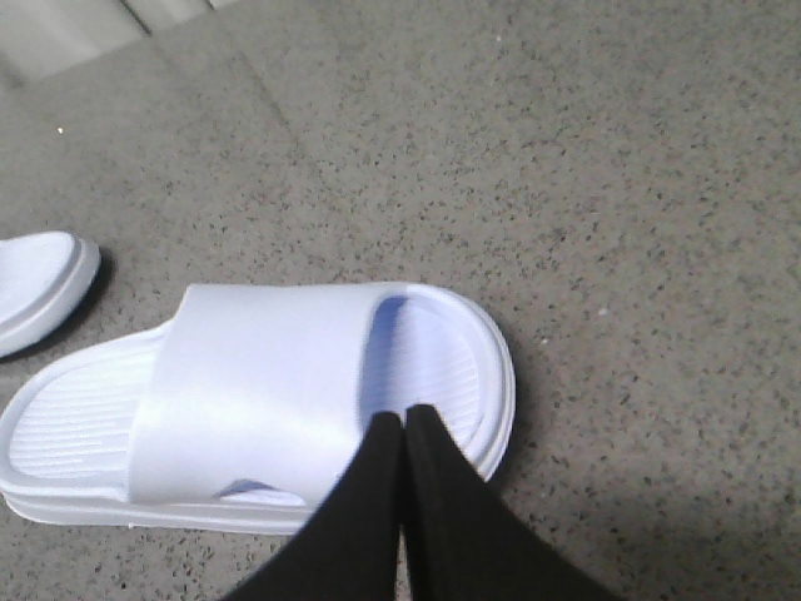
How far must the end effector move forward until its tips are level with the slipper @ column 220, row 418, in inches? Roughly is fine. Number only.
3
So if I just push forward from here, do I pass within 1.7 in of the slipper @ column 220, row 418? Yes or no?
No.
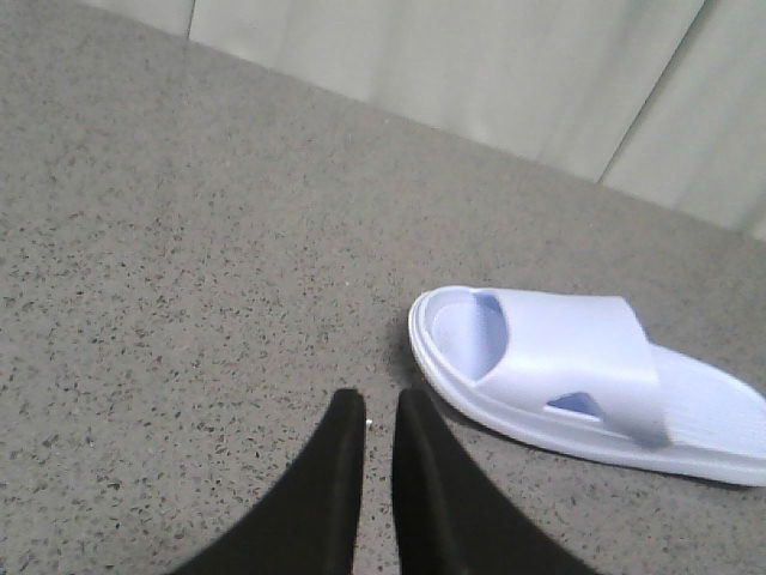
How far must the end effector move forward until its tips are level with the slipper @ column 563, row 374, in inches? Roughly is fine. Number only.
6
